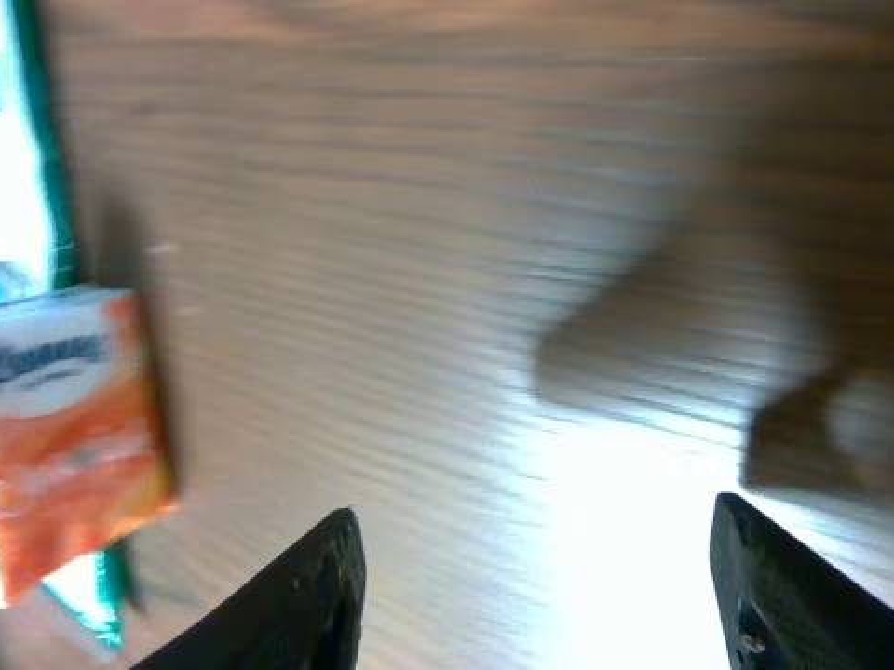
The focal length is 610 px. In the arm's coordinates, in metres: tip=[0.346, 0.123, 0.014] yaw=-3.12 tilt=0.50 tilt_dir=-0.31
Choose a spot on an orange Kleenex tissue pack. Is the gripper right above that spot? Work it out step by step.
Orange Kleenex tissue pack: pixel (49, 449)
Spot straight below the gripper: (587, 475)
Offset right in the image ≈ -0.138 m
Offset up in the image ≈ -0.013 m (measured parallel to the ground, though from here the point appears above the landing spot)
Image right, in the arm's axes = (cos(yaw), sin(yaw)) = (cos(-3.12), sin(-3.12)) = (-1.000, -0.022)
Image up, in the arm's axes = (-sin(yaw), cos(yaw)) = (0.022, -1.000)
Move = offset right · image right + offset up · image up = -0.138 · (-1.000, -0.022) + (-0.013) · (0.022, -1.000) = (0.138, 0.016) m
Goal = tip + move = (0.346, 0.123) + (0.138, 0.016) = (0.484, 0.139) m
Distance to move = √(0.138² + 0.016²) = 0.139 m
Lined up (within 0.02 m)? 0.139 ≥ 0.02, so no
